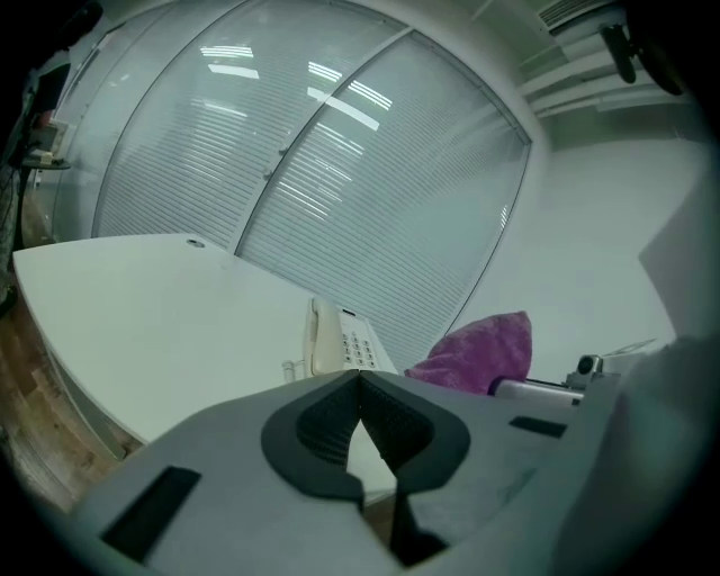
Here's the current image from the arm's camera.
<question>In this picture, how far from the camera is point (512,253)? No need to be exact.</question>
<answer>The camera is 75 cm from point (512,253).</answer>
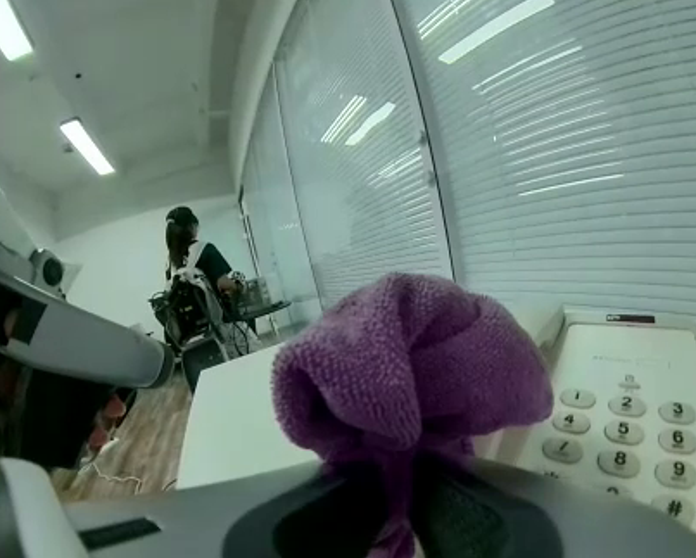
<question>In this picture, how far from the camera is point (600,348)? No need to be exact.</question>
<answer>The camera is 13 cm from point (600,348).</answer>
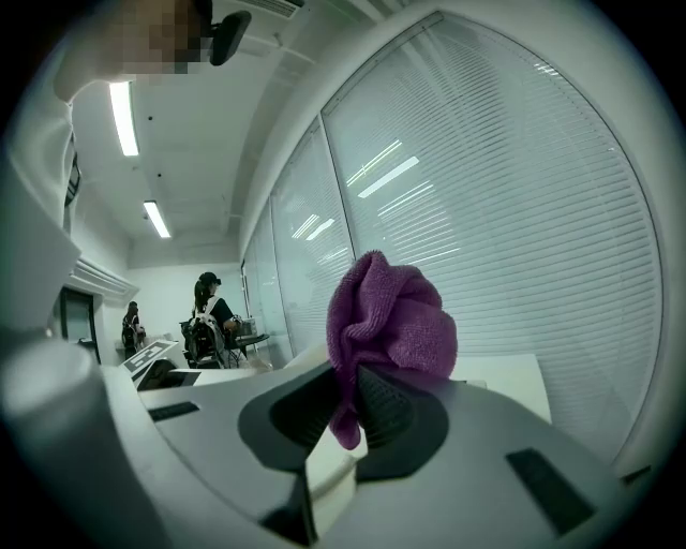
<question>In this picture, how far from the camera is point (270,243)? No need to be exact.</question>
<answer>The camera is 177 cm from point (270,243).</answer>
